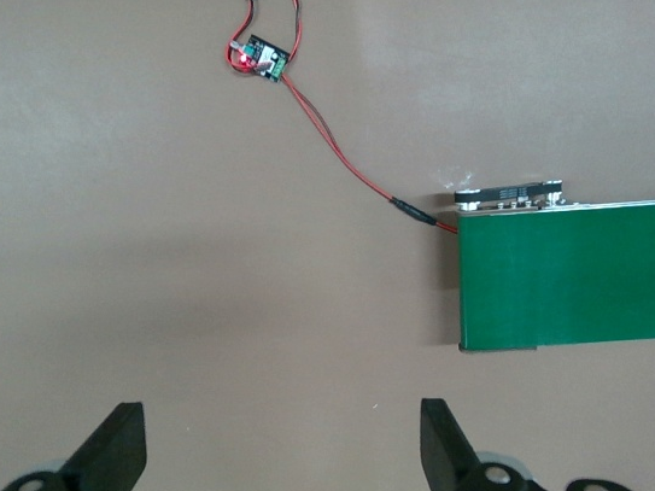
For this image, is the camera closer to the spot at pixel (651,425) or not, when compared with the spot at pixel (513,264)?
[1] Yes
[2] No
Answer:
2
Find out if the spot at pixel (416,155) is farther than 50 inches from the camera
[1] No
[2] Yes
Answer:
1
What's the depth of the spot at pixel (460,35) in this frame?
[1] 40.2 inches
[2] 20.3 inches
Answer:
2
